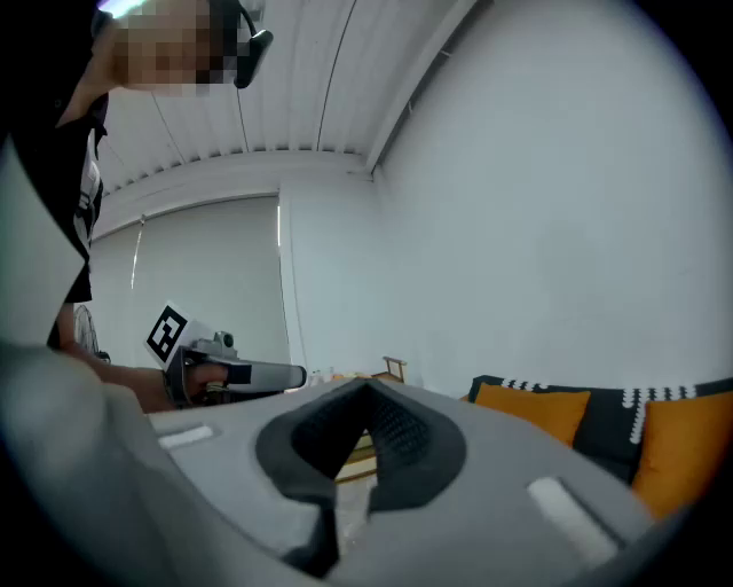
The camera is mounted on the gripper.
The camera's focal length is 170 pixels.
So is the point at column 460, row 225 further from the camera than 180 centimeters, would you say?
No.
So is the point at column 281, row 195 further from the camera than 200 centimeters, would you say?
No.
So is the point at column 463, row 247 further from the camera than 80 centimeters, would you say?
Yes.
